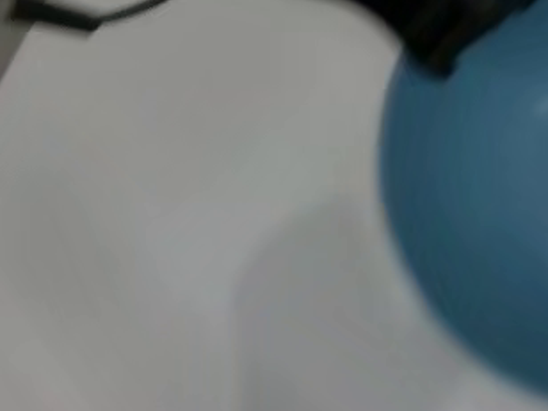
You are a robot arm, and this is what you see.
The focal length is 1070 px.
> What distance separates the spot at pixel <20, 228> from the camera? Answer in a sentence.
Looking through the camera, the spot at pixel <20, 228> is about 0.646 meters away.
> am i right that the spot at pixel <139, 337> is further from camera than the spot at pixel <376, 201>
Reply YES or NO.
YES.
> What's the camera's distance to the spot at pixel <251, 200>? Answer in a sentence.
The scene depth at the spot at pixel <251, 200> is 0.523 meters.
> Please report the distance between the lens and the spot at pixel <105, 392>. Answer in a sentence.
The camera is separated from the spot at pixel <105, 392> by 0.549 meters.
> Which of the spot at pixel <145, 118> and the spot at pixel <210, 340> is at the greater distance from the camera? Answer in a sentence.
Between the spot at pixel <210, 340> and the spot at pixel <145, 118>, the one that lies farther from the camera is the spot at pixel <145, 118>.
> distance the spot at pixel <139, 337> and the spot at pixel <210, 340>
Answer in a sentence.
From the spot at pixel <139, 337> to the spot at pixel <210, 340> it is 0.050 meters.
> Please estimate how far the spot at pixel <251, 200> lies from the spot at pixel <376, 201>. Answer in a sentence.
The Euclidean distance from the spot at pixel <251, 200> to the spot at pixel <376, 201> measures 0.077 meters.
